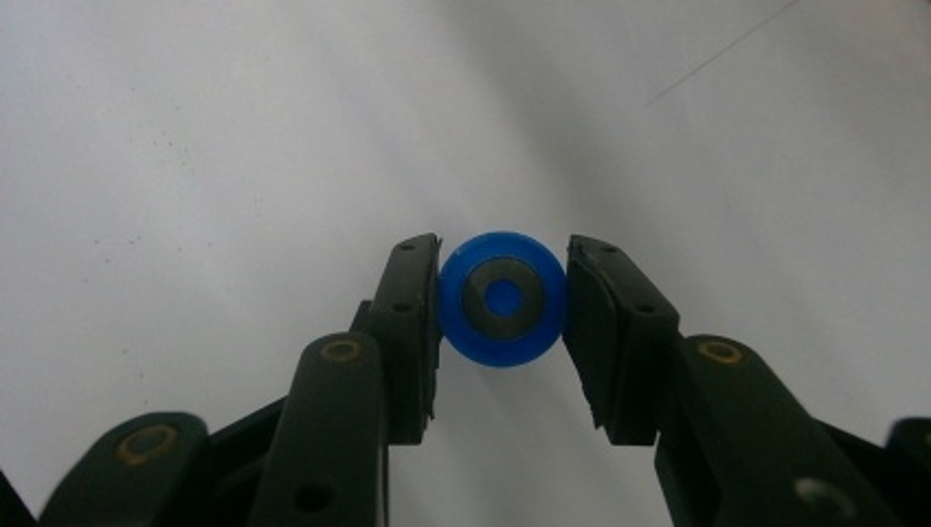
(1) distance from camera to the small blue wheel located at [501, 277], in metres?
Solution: 0.087 m
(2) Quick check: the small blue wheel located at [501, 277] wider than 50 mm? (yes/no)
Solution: no
